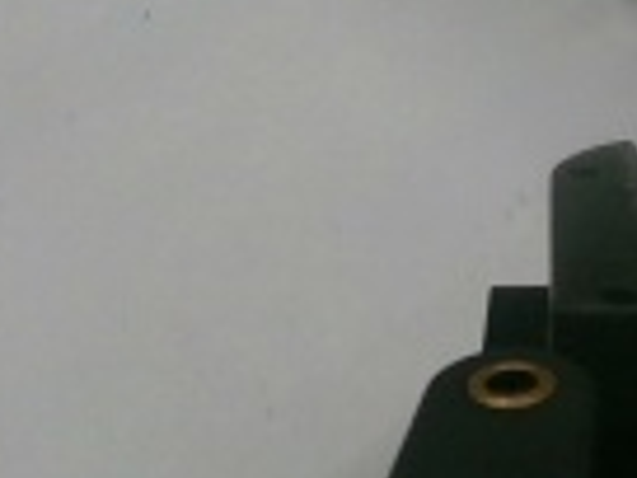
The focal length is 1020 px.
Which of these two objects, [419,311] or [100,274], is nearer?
[419,311]

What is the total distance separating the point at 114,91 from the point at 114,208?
1.12 inches

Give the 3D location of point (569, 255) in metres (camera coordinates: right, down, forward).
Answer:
(0.022, 0.001, 0.089)

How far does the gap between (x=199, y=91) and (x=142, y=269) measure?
3.9 centimetres

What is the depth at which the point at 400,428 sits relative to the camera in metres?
0.15

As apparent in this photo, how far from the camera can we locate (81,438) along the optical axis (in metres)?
0.16

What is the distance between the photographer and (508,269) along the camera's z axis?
0.15 m

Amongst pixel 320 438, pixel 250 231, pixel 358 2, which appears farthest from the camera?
pixel 358 2

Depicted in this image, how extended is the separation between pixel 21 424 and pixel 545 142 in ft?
0.30

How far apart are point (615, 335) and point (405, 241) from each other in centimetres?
8.5

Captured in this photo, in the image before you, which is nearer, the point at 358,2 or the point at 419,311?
the point at 419,311

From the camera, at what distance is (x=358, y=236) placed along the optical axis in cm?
16.8

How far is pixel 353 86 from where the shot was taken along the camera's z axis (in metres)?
0.19

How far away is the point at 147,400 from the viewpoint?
0.16m

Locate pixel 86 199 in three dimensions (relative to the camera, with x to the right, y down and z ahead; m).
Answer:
(-0.038, -0.007, 0.192)

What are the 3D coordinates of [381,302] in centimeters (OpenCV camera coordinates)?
(1.0, 1.0, 15.9)

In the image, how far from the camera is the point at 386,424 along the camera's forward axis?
14.7cm

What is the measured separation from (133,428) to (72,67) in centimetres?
8.2

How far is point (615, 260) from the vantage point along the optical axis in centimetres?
8.8

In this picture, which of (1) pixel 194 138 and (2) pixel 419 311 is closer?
(2) pixel 419 311

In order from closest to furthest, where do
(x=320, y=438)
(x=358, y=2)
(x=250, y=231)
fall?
(x=320, y=438) → (x=250, y=231) → (x=358, y=2)

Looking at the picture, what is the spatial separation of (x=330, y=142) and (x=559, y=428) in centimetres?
11.7

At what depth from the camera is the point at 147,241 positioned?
18.2cm
